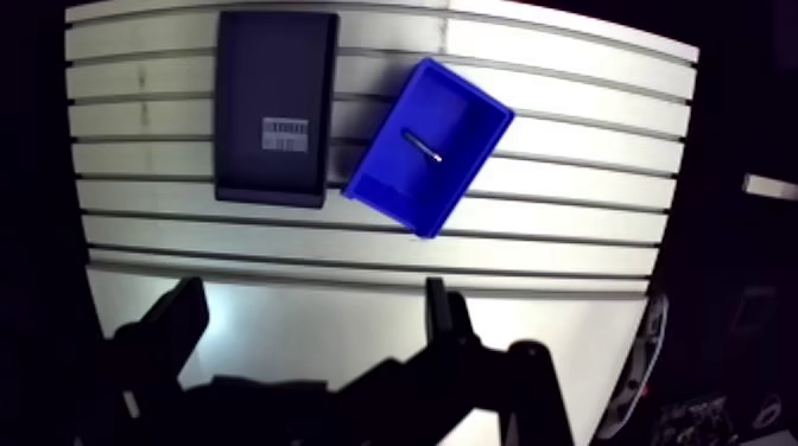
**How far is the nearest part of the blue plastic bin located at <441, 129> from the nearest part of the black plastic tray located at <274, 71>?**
2.7 cm

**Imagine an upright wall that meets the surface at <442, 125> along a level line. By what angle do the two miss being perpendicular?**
1 degree

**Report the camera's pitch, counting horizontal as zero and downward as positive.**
68 degrees

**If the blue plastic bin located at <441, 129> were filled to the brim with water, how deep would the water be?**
7.3 cm

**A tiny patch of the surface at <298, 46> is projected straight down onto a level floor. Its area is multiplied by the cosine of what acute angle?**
0 degrees

